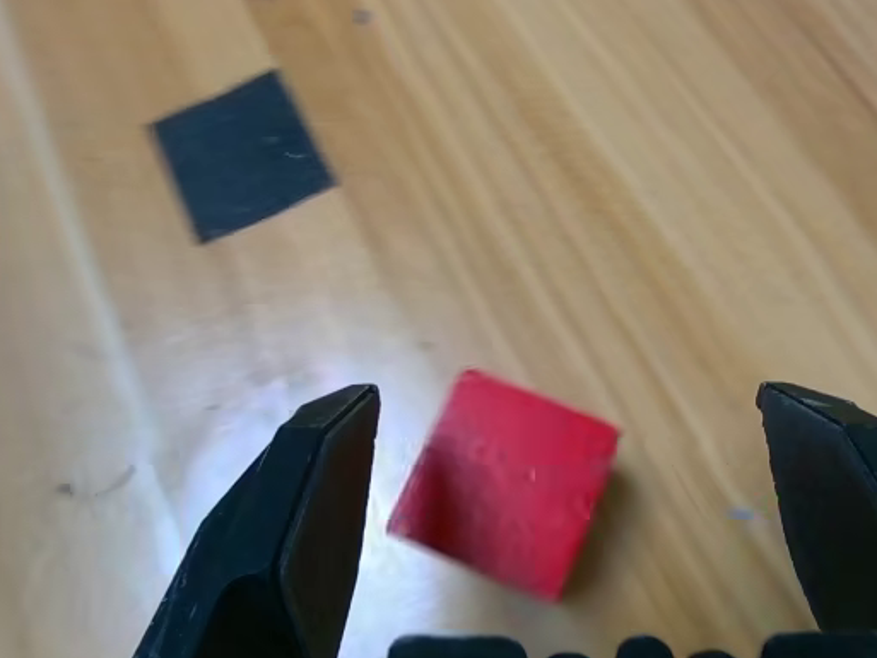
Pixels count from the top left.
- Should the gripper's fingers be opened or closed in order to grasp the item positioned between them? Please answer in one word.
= Closed
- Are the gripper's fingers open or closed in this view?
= The gripper's fingers are open.
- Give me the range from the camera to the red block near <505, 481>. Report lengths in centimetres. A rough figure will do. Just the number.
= 14
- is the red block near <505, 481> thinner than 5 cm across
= Yep
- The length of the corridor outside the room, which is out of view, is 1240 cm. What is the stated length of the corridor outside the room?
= 1240 cm
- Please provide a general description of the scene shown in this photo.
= The photo shows a light wooden surface with visible grain, viewed from above. A red block lies near the bottom centre between two dark gripper fingers, and a flat, dark square patch is visible at the upper left.
